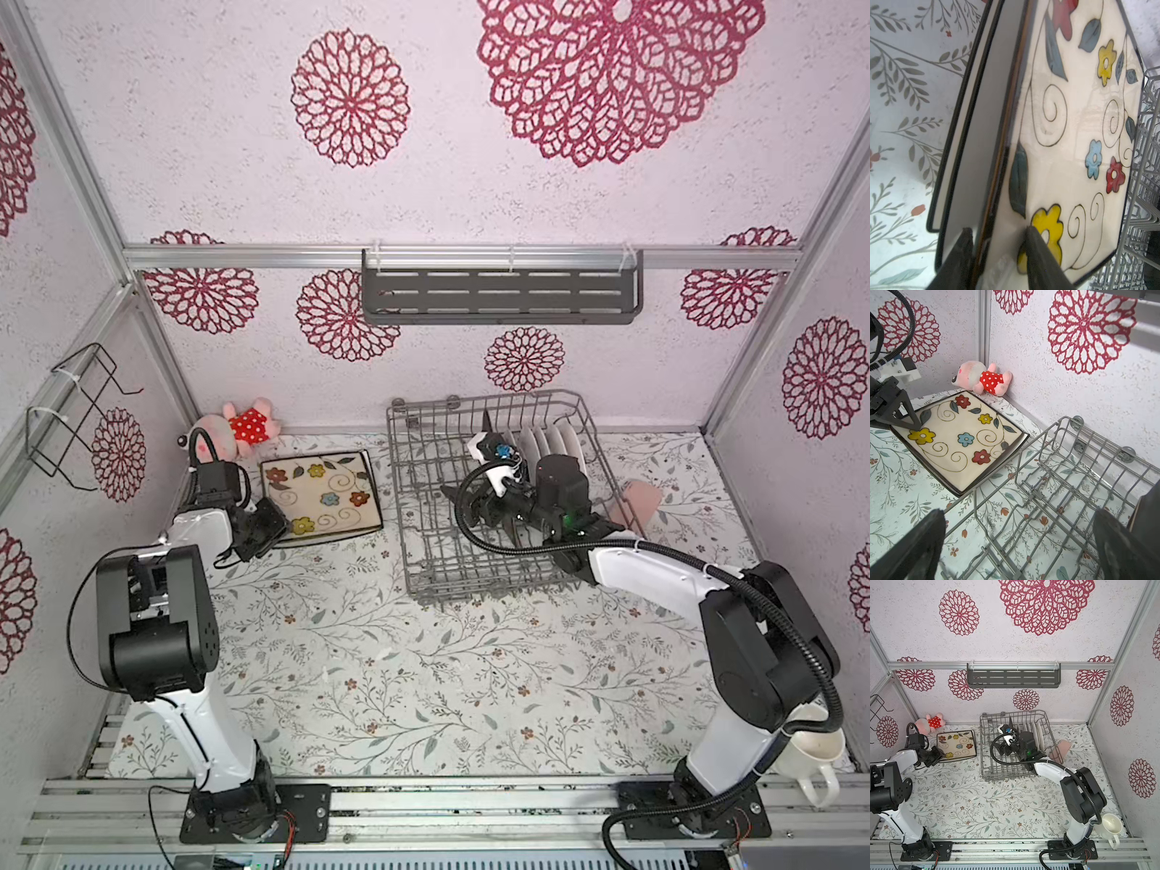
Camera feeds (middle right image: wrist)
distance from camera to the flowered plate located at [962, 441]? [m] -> ~0.381 m
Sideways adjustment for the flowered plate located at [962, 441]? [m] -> Left 0.123 m
